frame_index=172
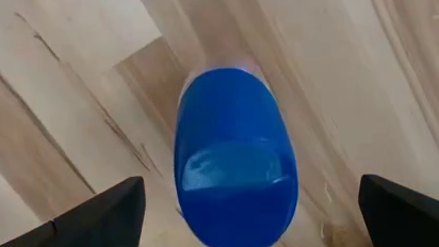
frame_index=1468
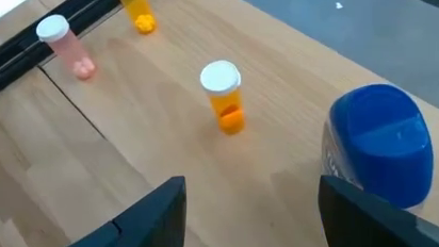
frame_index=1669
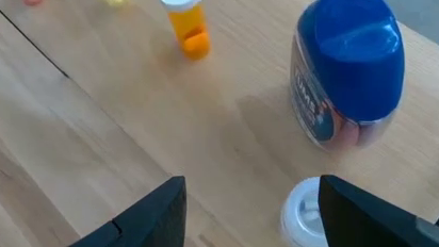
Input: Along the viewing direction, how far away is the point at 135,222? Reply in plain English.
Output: 7 centimetres or so.
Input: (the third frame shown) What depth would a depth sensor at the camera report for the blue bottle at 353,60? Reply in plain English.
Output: It's roughly 14 centimetres from the lens.
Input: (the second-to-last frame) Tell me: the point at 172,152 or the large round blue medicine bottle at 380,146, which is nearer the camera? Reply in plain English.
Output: The large round blue medicine bottle at 380,146 is nearer.
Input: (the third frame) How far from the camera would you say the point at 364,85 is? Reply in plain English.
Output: Approximately 15 centimetres.
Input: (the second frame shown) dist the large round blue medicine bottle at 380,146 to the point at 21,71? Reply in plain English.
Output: That's roughly 59 centimetres.
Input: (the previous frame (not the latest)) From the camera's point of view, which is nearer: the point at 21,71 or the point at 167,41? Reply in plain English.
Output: It looks like the point at 167,41 is nearer.
